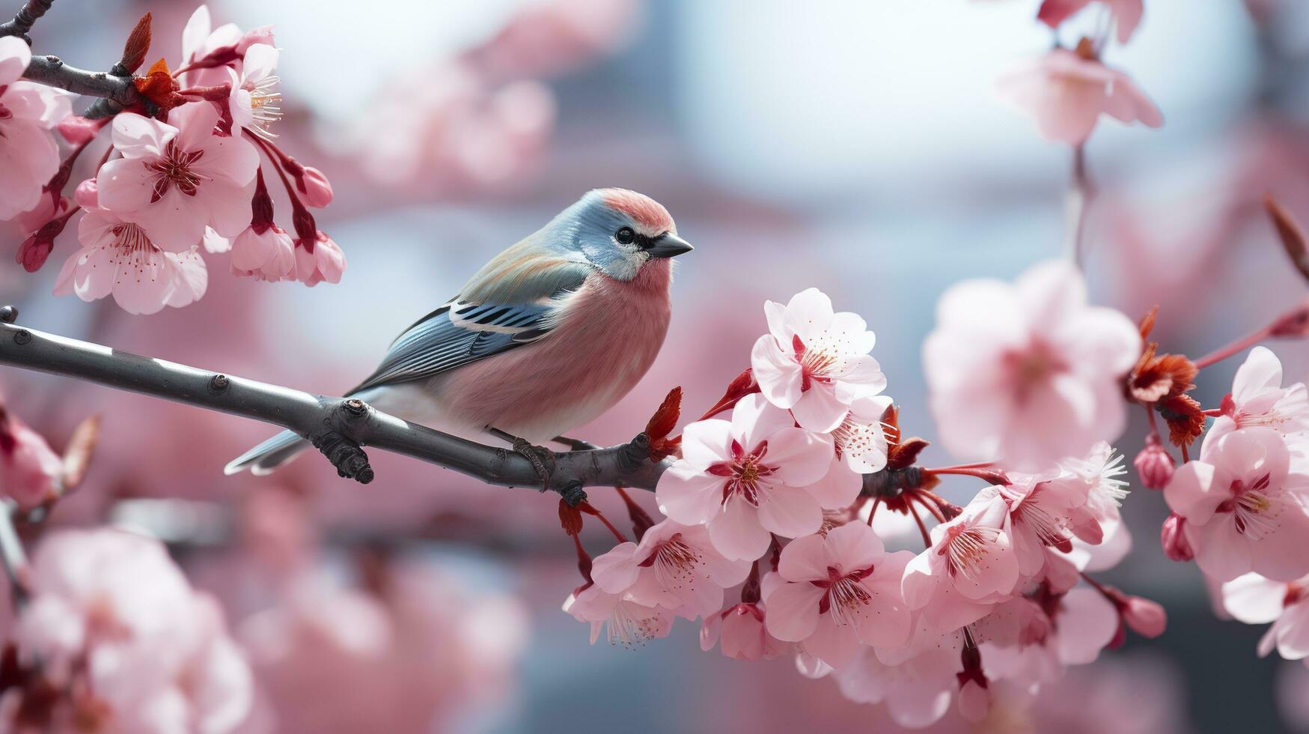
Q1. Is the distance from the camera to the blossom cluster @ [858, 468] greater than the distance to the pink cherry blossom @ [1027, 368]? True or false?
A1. True.

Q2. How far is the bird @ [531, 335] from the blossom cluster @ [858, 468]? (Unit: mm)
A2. I get 132 mm.

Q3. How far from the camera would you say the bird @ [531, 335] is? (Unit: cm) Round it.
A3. Roughly 34 cm.

